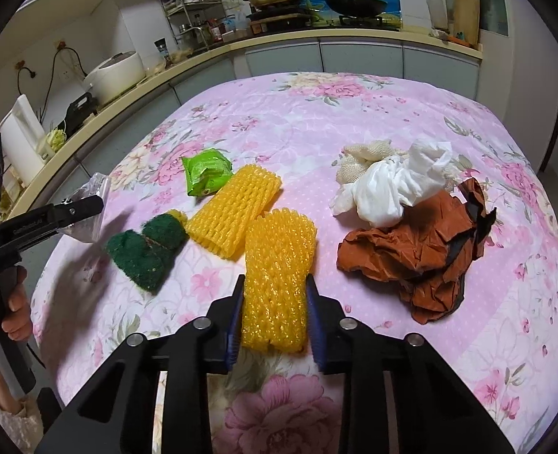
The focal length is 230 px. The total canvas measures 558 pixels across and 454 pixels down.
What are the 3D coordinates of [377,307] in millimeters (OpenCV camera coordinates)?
(56, 46, 113)

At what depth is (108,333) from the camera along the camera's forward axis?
0.416 feet

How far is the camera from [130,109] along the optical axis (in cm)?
50.0

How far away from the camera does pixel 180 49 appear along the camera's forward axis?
902 mm

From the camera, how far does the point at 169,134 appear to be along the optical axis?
32.7cm

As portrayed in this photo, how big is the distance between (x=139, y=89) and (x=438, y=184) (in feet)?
2.499

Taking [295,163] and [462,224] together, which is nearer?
[462,224]

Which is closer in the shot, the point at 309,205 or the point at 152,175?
the point at 309,205

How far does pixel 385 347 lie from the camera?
0.221 ft

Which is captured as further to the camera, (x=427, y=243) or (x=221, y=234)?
(x=221, y=234)

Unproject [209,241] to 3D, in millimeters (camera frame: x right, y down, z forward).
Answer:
(-47, 10, 148)

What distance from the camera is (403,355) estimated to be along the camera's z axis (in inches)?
2.41

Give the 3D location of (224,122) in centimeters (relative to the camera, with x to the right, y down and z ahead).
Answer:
(-8.0, -15.4, 30.1)

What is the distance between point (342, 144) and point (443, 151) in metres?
0.153

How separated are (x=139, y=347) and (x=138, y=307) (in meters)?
0.101

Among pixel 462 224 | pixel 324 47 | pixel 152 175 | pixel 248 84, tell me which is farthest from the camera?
pixel 324 47

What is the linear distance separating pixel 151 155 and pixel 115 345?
278 millimetres

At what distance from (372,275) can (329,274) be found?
0.032 metres

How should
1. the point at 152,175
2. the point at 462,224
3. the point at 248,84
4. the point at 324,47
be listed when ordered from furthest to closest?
the point at 324,47, the point at 248,84, the point at 152,175, the point at 462,224

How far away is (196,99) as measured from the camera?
16.15 inches

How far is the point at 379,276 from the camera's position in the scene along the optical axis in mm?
102

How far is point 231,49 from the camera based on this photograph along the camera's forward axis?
827mm

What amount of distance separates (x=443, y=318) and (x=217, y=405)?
137 mm
